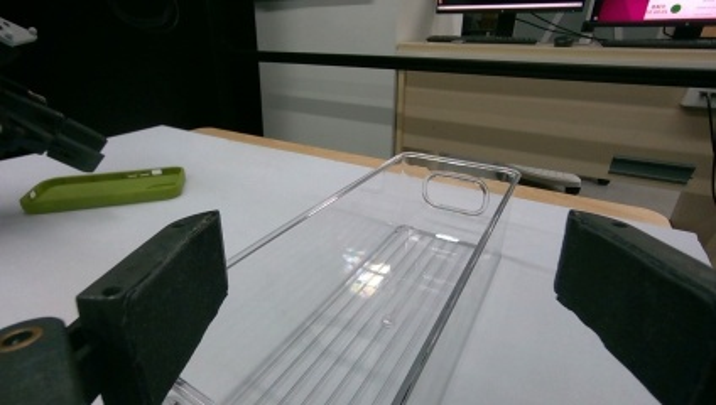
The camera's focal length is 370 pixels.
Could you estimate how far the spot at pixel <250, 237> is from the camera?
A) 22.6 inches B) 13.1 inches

B) 13.1 inches

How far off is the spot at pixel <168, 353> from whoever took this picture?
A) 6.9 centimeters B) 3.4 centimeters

A) 6.9 centimeters

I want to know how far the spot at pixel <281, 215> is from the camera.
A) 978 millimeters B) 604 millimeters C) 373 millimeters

C) 373 millimeters

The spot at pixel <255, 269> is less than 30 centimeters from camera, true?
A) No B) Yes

B) Yes

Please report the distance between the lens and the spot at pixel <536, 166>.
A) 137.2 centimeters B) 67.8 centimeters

A) 137.2 centimeters

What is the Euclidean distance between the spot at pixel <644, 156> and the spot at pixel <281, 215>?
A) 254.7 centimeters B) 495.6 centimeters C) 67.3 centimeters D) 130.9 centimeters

D) 130.9 centimeters

